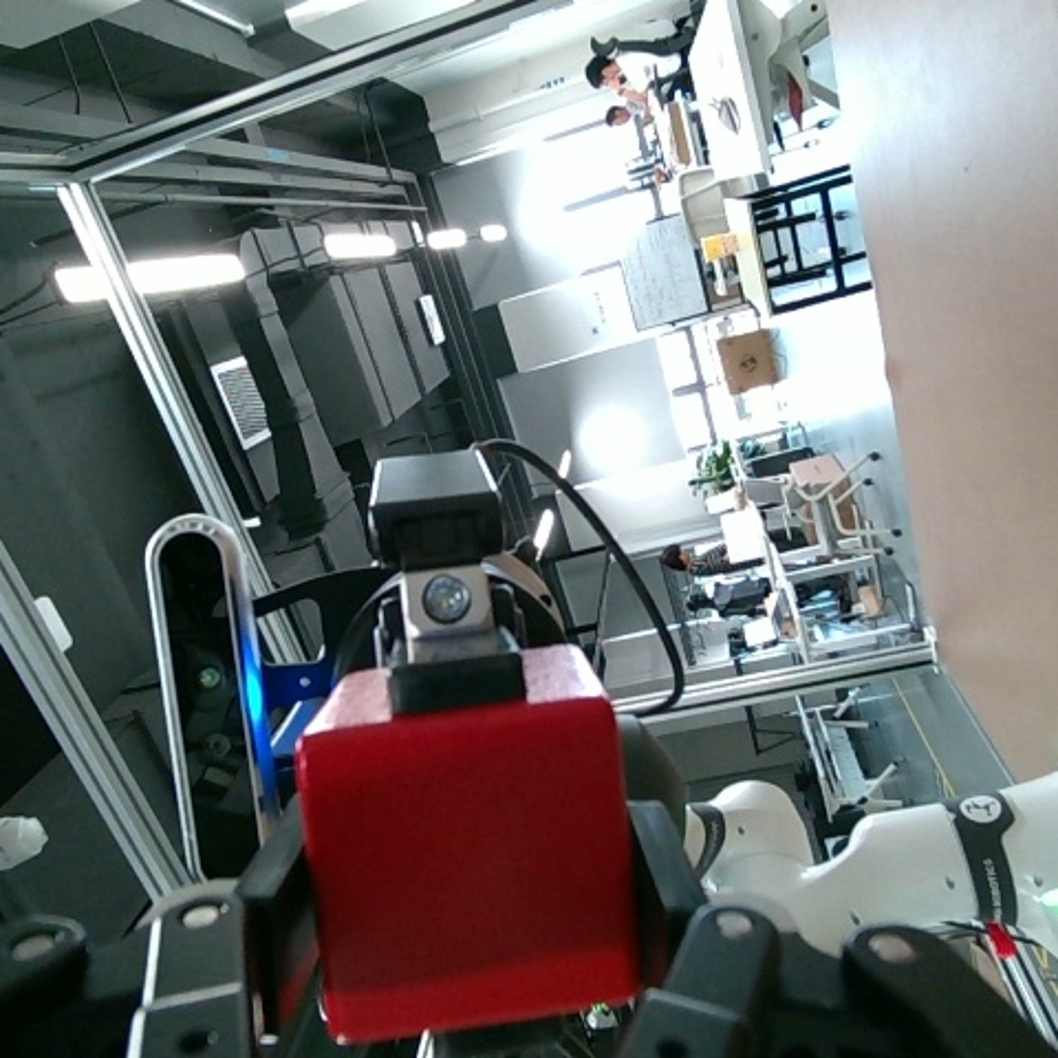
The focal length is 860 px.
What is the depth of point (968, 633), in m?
1.23
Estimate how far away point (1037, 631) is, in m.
0.93
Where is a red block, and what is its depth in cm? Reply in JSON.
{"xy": [468, 854], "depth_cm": 13.3}
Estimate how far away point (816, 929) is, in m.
0.78
